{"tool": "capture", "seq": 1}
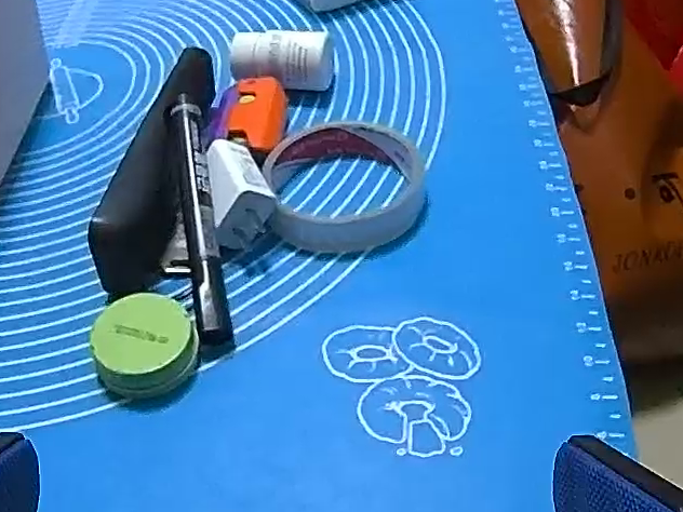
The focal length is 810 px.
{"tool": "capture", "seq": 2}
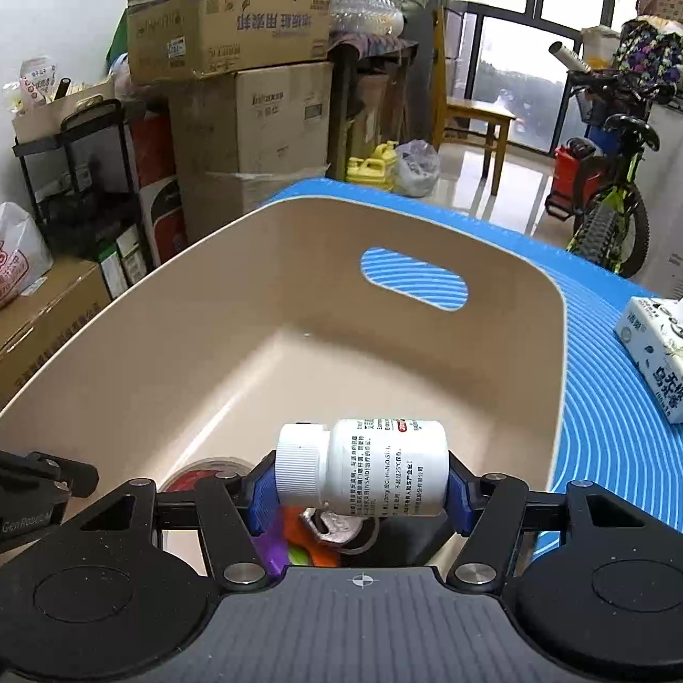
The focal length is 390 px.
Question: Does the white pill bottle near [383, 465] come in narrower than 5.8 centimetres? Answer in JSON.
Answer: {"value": true}

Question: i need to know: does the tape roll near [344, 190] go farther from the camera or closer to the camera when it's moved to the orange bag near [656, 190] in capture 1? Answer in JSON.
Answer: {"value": "farther"}

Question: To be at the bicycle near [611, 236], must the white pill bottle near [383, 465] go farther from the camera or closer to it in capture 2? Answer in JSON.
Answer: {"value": "farther"}

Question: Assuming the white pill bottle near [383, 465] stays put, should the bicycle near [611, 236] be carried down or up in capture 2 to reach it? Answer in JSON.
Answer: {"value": "down"}

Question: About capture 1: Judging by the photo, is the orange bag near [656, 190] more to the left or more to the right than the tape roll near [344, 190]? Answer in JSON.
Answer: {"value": "right"}

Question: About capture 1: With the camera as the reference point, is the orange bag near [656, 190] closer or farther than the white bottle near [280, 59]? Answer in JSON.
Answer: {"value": "farther"}

